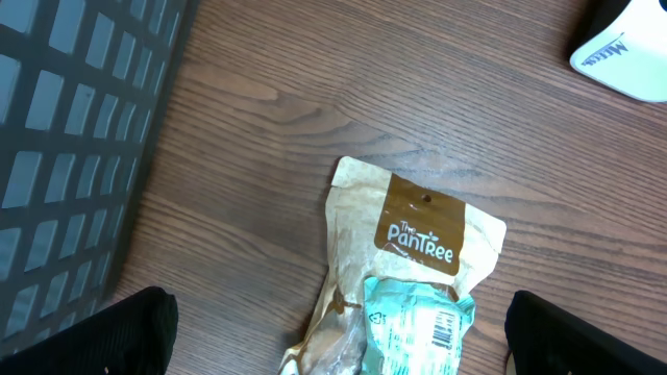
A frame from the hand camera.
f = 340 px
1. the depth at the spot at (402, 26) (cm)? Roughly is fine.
29 cm
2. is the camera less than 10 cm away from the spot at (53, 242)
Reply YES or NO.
NO
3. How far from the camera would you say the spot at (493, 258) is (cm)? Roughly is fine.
28 cm
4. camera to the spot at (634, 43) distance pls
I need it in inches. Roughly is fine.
9 in
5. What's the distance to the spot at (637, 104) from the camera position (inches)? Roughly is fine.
11 in
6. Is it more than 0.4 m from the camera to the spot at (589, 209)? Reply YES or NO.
NO
